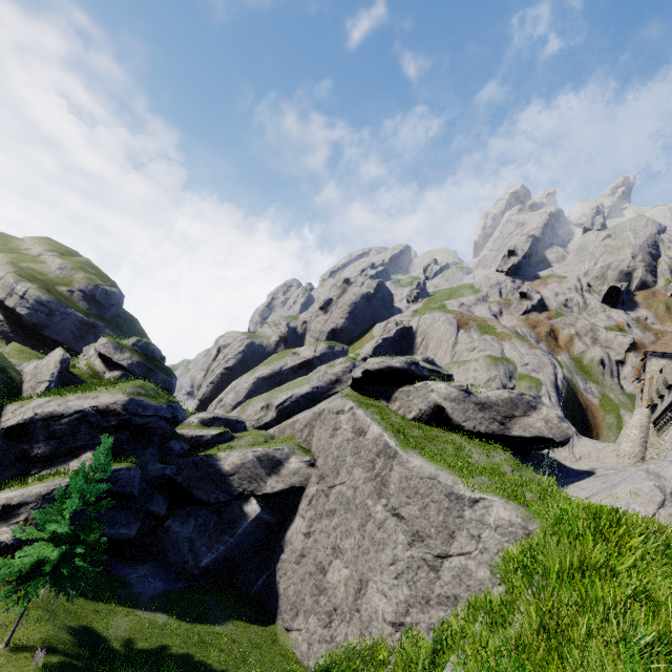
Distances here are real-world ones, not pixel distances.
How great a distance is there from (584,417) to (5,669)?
58.1 m

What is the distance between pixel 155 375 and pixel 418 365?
2781 cm

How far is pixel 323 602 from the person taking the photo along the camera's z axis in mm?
23484

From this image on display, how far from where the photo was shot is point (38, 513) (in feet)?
56.4

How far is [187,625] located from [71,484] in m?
13.1

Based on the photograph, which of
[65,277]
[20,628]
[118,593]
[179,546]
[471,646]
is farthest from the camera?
[65,277]

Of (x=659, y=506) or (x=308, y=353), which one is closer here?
(x=659, y=506)

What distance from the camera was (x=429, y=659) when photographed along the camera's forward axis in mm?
11789

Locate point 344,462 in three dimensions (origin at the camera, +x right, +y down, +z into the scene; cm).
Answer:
(72, 1018, 2705)

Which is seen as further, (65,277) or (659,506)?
(65,277)

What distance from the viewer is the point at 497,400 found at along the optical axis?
29453 millimetres

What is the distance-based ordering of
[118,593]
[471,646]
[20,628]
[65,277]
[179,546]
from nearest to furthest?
[471,646], [20,628], [118,593], [179,546], [65,277]

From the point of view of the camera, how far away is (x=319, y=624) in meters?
22.8

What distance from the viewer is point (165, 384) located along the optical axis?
123ft

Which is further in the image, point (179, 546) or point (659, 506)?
point (179, 546)

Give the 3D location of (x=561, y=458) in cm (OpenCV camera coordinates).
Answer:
(2304, 1251, 3438)

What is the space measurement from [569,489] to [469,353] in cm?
2466

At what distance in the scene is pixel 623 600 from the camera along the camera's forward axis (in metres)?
5.60

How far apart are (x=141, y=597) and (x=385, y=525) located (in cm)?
1831

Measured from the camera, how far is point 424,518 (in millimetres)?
19609

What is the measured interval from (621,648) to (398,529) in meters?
17.1

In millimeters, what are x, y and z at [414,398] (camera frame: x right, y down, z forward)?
(7032, 5616, 30203)

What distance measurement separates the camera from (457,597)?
16781mm
